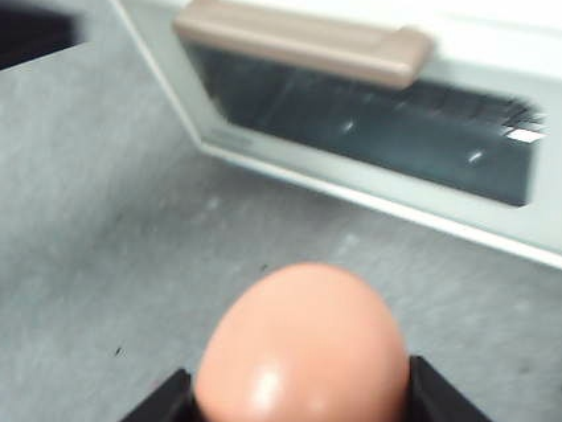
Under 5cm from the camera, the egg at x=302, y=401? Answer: no
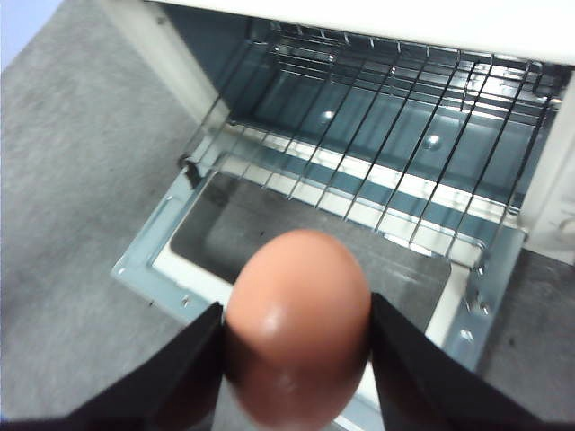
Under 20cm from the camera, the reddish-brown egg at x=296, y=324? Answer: yes
